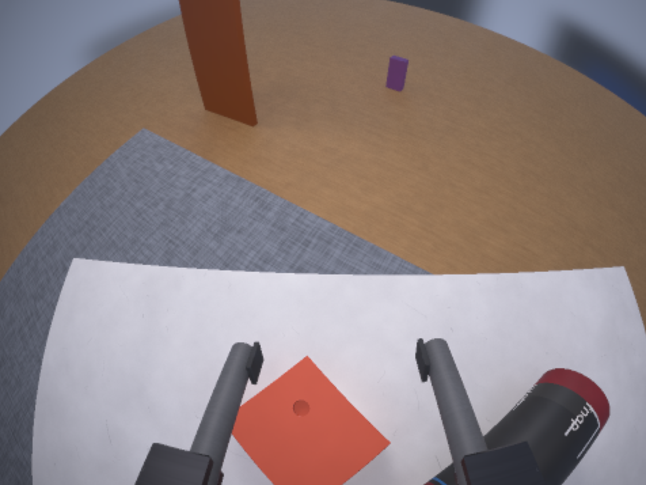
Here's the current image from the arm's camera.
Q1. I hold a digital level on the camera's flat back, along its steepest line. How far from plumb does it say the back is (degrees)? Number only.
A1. 58

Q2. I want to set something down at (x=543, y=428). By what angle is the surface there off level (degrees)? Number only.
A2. 37

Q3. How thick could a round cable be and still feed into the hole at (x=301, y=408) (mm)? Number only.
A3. 10

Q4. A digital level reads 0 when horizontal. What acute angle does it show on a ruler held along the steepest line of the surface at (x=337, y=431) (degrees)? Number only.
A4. 0

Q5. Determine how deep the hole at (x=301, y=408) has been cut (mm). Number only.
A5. 4

